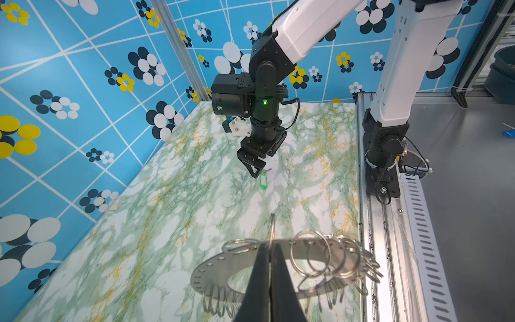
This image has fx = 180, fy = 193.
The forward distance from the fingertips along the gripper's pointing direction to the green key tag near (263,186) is 0.350 meters.
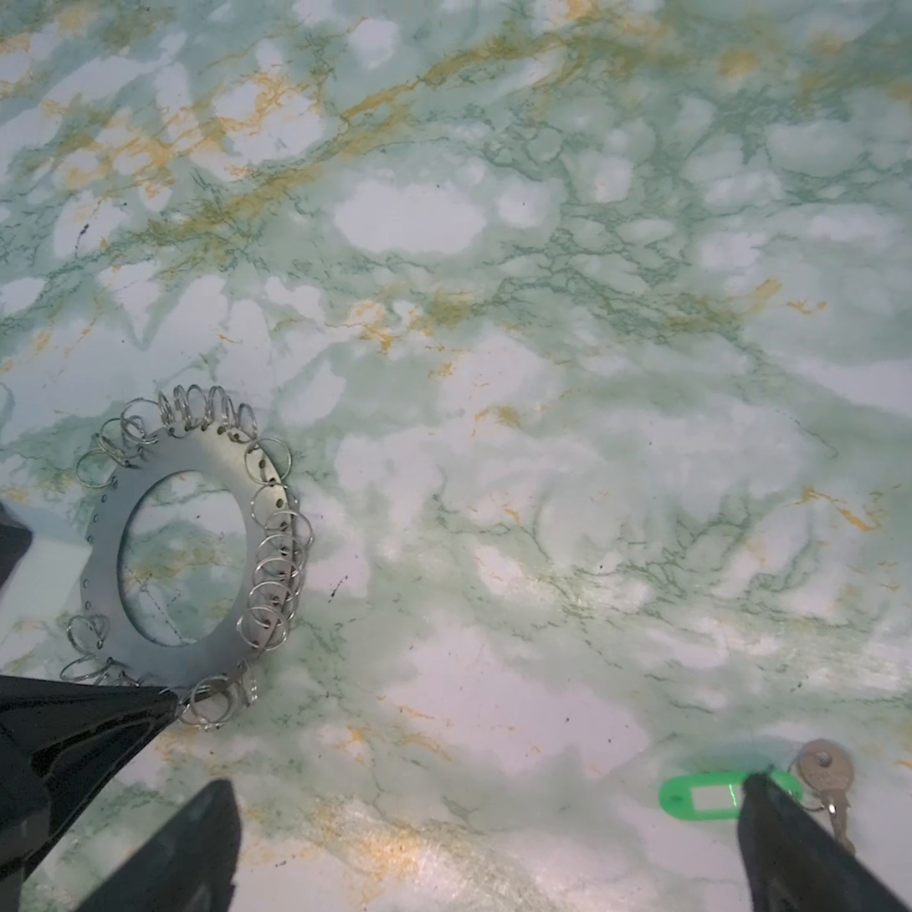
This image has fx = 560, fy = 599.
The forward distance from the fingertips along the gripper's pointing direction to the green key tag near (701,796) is 0.074 meters.
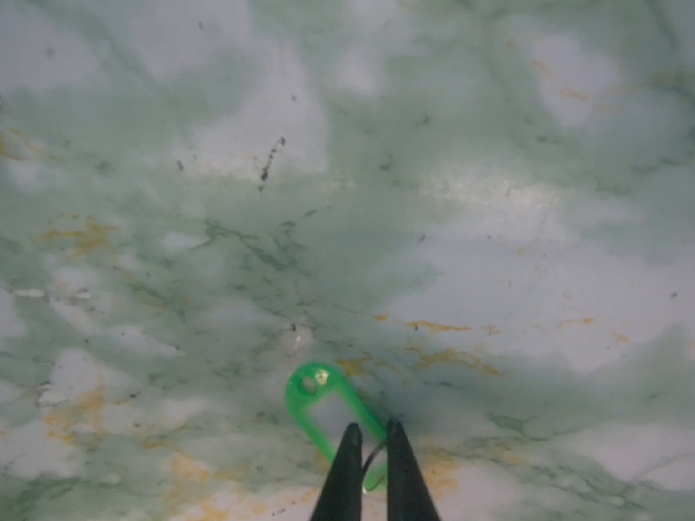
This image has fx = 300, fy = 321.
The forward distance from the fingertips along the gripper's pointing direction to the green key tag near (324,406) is 0.010 meters.
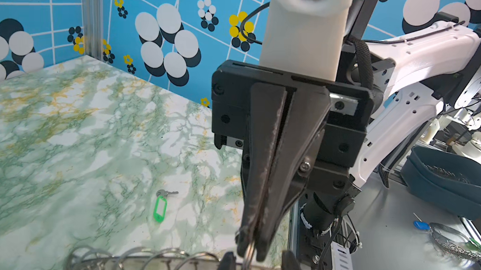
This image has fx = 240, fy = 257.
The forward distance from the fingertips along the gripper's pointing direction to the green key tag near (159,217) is 0.240 meters.
